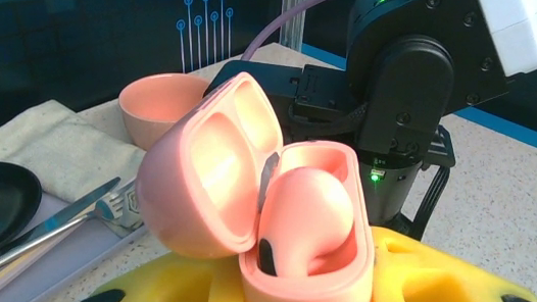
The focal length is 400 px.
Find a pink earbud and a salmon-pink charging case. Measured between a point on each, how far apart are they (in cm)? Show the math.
Pink earbud: at (307, 214), depth ≈ 5.7 cm
Salmon-pink charging case: at (200, 182), depth ≈ 5.4 cm
Gap across the image ≈ 1.5 cm
Depth gap = 5.7 - 5.4 = 0.3 cm
Total distance = sqrt(gap across the image^2 + depth gap^2) = sqrt(1.5^2 + 0.3^2) = 1.5 cm
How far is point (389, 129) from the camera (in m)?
0.177
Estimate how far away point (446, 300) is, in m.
0.065
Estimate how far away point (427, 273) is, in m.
0.067
